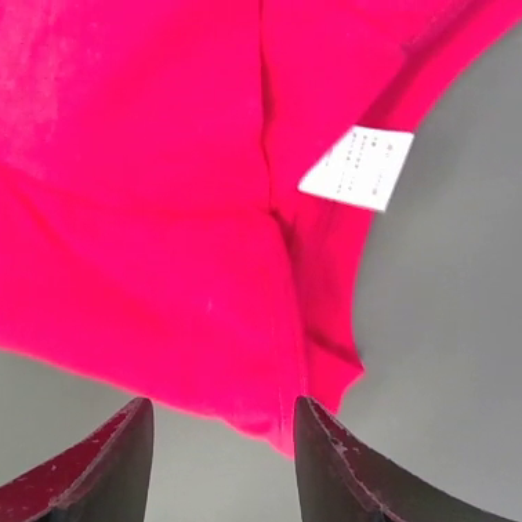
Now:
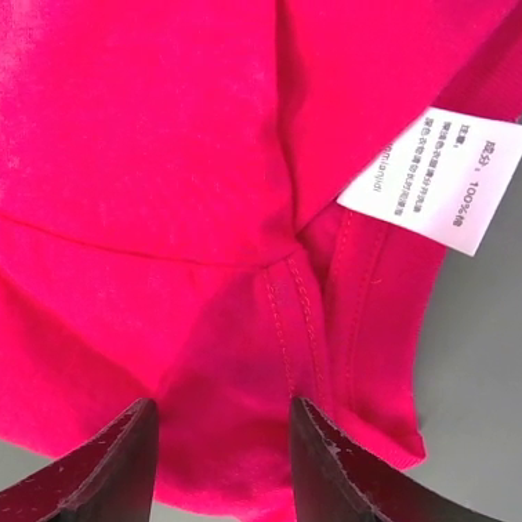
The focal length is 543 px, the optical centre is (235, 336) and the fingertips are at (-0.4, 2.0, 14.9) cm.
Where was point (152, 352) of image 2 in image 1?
[169, 291]
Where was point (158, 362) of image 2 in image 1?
[172, 299]
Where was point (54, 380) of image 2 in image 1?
[94, 315]
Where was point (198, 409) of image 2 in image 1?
[201, 334]
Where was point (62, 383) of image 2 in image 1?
[100, 317]
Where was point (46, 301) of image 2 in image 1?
[91, 257]
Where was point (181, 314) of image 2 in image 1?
[192, 264]
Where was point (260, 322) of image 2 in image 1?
[247, 271]
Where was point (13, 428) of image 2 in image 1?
[62, 355]
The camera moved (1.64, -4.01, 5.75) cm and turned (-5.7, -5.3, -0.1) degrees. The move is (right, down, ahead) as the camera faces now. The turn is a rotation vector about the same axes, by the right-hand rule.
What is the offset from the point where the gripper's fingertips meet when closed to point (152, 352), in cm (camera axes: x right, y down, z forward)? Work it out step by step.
Same point in image 1: (169, 291)
Lens distortion: small
With the camera's turn undone = (169, 291) rotated by (5.7, 5.3, 0.1) degrees = (219, 236)
Shift in y = 236 - 352 = -116 px
Pixels from centre = 236 - 336 = -100 px
Depth = (focal length × move down - pixels from centre × move ahead) / shift = (543 × (-4.01) - (-100) × 5.75) / (-116) = (-2177.43 - (-575)) / (-116) = -1602.43 / (-116) = 13.8 cm
Right of the camera = (x - centre x) × depth / focal length = (152 - 235) × 13.8 / 543 = -2.1 cm
Down from the camera = (y - centre y) × depth / focal length = (352 - 336) × 13.8 / 543 = 0.4 cm
Offset = (right, down, depth) - fingertips = (-2.1, 0.4, 13.8) - (-0.4, 2.0, 14.9) = (-1.7, -1.6, -1.1) cm
Would the fingertips close on that exact spot? no
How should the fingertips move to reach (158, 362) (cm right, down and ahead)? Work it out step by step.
Same point in image 1: (172, 299)
Lens distortion: small
With the camera's turn undone = (172, 299) rotated by (5.7, 5.3, 0.1) degrees = (222, 244)
Shift in y = 244 - 362 = -118 px
Pixels from centre = 244 - 336 = -92 px
Depth = (focal length × move down - pixels from centre × move ahead) / shift = (543 × (-4.01) - (-92) × 5.75) / (-118) = (-2177.43 - (-529)) / (-118) = -1648.43 / (-118) = 14.0 cm
Right of the camera = (x - centre x) × depth / focal length = (158 - 235) × 14.0 / 543 = -2.0 cm
Down from the camera = (y - centre y) × depth / focal length = (362 - 336) × 14.0 / 543 = 0.7 cm
Offset = (right, down, depth) - fingertips = (-2.0, 0.7, 14.0) - (-0.4, 2.0, 14.9) = (-1.6, -1.3, -0.9) cm
Would the fingertips close on that exact spot? maybe
